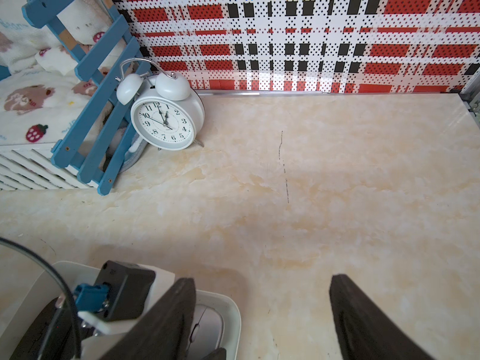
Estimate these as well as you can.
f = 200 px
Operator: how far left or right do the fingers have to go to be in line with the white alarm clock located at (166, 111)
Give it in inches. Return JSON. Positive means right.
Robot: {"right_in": -6}
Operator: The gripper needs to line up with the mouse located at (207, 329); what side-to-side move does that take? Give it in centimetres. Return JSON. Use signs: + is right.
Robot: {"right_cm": -6}
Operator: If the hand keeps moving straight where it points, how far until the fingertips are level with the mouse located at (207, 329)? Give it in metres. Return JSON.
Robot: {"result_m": 0.06}
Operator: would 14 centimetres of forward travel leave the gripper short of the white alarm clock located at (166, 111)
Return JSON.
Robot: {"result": true}
